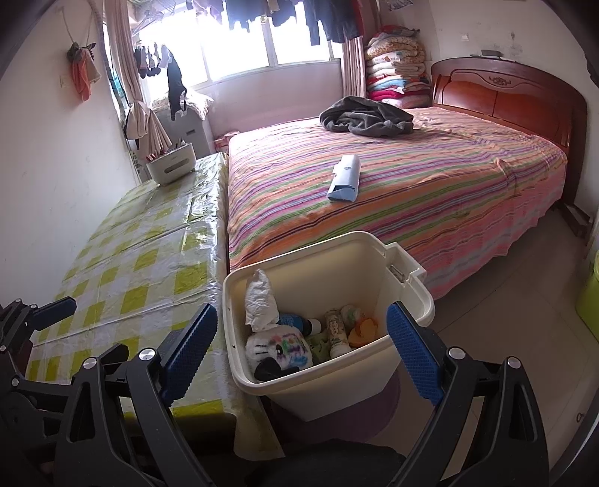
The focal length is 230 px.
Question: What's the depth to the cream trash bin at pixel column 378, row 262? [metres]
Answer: approx. 0.300 m

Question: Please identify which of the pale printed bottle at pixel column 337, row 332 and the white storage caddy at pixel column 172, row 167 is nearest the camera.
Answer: the pale printed bottle

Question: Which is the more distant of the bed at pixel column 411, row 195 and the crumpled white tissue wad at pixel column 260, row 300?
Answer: the bed

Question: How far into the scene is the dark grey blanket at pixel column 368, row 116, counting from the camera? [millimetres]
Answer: approx. 783 mm

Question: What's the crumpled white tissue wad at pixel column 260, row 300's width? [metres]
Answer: approx. 0.037 m

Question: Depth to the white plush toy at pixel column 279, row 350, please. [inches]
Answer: approx. 9.2 in

